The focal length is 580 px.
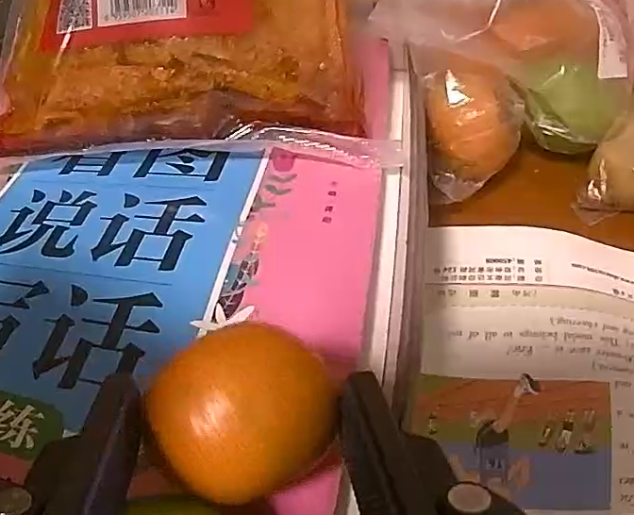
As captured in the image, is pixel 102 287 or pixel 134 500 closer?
pixel 134 500

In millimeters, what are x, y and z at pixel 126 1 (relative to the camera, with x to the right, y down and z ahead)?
(-74, -103, 206)

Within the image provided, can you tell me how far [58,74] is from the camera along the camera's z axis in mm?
223

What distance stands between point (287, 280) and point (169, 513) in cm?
9.7

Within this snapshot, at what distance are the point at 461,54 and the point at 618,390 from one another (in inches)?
5.26

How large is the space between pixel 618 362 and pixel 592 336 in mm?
13

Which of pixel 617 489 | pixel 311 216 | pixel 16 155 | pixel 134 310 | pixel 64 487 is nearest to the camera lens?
pixel 64 487

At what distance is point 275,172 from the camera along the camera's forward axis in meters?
0.230

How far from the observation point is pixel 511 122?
0.215 meters

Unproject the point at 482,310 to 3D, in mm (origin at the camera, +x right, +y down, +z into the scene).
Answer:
(55, 18, 186)

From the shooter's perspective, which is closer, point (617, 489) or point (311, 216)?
point (617, 489)

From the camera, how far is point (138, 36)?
212 mm

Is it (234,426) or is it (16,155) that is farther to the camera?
(16,155)

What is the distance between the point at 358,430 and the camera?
4.10 inches

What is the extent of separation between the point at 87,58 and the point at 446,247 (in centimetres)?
16.3

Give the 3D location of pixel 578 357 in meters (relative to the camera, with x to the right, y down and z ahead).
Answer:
(0.083, 0.031, 0.168)

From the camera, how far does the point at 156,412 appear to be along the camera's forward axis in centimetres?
11.3

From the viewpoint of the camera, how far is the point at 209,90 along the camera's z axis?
21.9 centimetres

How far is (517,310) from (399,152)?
77 mm

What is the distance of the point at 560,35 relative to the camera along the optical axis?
0.637 ft

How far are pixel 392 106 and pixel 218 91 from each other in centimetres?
7.1

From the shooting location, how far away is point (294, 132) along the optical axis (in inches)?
9.08

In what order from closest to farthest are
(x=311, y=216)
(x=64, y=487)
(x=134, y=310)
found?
(x=64, y=487) → (x=134, y=310) → (x=311, y=216)
